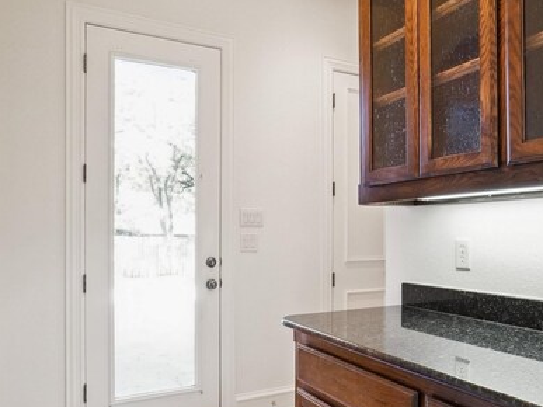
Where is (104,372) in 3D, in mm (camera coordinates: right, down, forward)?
(-927, 951, 2643)

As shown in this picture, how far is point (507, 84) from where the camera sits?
1.23 meters

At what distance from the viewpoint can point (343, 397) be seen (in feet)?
4.41

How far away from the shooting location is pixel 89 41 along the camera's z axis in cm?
273

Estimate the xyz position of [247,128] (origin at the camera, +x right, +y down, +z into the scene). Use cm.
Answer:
(-15, -49, 309)

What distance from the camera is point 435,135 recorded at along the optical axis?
148cm

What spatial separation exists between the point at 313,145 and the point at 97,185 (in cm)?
142

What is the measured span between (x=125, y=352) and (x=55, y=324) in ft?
1.34

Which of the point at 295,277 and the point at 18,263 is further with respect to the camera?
the point at 295,277

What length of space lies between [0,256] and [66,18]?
1.31 metres

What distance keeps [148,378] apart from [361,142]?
1.91 meters

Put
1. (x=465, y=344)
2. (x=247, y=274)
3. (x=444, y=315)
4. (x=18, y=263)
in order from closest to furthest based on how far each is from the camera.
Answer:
(x=465, y=344) < (x=444, y=315) < (x=18, y=263) < (x=247, y=274)

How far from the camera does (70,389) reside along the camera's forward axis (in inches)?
101

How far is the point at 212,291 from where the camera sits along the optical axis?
2921mm

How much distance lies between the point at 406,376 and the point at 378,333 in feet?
0.86

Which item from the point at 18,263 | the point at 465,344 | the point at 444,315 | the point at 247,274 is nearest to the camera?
the point at 465,344

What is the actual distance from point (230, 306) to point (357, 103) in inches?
67.5

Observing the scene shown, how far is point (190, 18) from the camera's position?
2983 mm

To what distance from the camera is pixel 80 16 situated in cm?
271

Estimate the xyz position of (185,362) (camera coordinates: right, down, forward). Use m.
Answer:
(-0.52, 0.98, 2.85)

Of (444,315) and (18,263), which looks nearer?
(444,315)

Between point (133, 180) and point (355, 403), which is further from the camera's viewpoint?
point (133, 180)

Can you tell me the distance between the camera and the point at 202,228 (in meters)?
2.91
